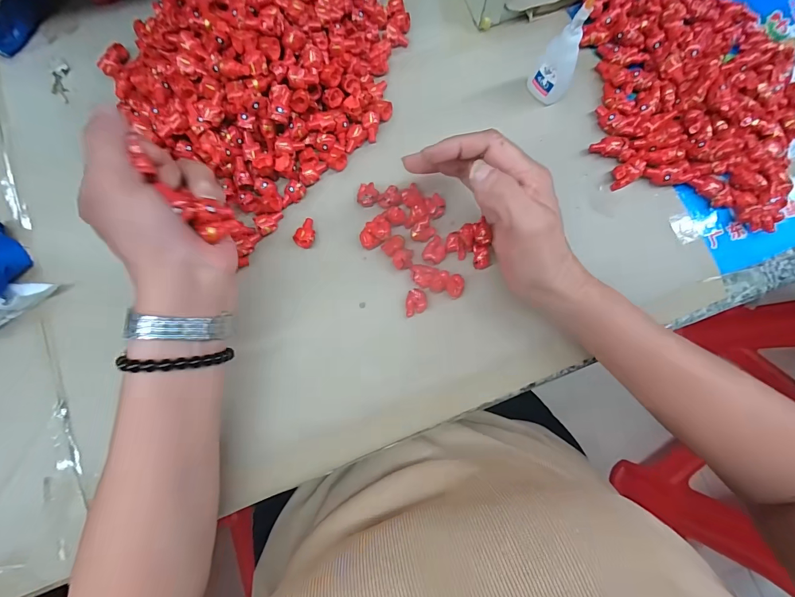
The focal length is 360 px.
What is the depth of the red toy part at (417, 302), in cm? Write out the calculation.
Edge pixels: (413, 288), (413, 316)
Real size: about 2.3 cm
Apparent size = 316 - 288 = 28 px
Distance = focal length * real size / apparent size = 360 * 2.3 / 28 = 29.6 cm
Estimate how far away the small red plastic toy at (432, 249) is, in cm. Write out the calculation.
Edge pixels: (435, 235), (435, 264)
Real size: about 2.5 cm
Apparent size = 264 - 235 = 29 px
Distance = focal length * real size / apparent size = 360 * 2.5 / 29 = 31.0 cm
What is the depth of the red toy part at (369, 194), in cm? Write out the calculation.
Edge pixels: (369, 182), (369, 206)
Real size: about 2.1 cm
Apparent size = 206 - 182 = 24 px
Distance = focal length * real size / apparent size = 360 * 2.1 / 24 = 31.5 cm
